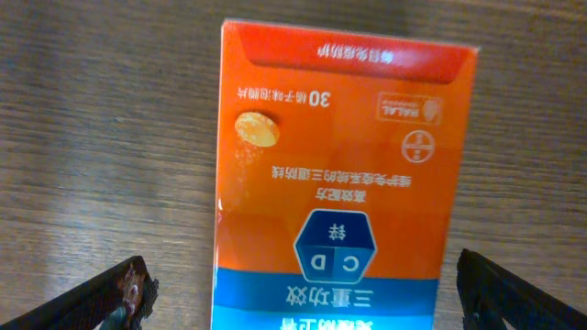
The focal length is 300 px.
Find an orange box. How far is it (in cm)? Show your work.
Pixel: (344, 137)
Edge pixels: (216, 174), (455, 186)
Apparent span = sqrt((455 - 216)^2 + (186 - 174)^2) = 239 px
Physical span ≈ 6.5 cm
Depth = focal length * physical span / apparent span = 300 * 6.5 / 239 = 8.2 cm
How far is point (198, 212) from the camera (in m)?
0.116
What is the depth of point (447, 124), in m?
0.080
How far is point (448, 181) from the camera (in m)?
0.082
